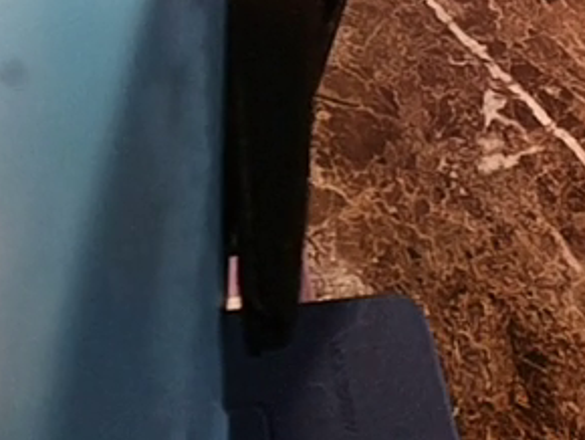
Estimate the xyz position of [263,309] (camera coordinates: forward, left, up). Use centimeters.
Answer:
(6.7, 0.3, -0.9)

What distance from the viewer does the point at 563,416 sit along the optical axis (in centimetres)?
17.6

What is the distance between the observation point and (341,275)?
20.4 centimetres

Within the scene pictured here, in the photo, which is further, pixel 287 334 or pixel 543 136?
pixel 543 136

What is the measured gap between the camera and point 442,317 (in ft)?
0.641

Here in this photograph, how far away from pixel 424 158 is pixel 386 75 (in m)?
0.045

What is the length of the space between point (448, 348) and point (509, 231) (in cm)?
4.9

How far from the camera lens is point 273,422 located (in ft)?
0.265

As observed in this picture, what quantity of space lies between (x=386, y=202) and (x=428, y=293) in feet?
0.118

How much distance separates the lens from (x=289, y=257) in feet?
0.215

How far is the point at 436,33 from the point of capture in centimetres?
27.9

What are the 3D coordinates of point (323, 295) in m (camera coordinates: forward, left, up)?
(0.200, -0.009, -0.022)

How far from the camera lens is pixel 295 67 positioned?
2.39 inches

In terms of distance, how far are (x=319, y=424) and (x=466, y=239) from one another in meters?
0.143

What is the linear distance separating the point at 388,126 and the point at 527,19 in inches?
3.95

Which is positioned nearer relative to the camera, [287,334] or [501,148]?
[287,334]

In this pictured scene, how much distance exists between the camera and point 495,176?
0.229 meters

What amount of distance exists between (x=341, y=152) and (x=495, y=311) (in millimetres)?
76

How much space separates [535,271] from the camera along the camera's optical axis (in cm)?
20.6

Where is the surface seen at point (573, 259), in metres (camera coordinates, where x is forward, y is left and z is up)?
(0.208, -0.090, -0.013)
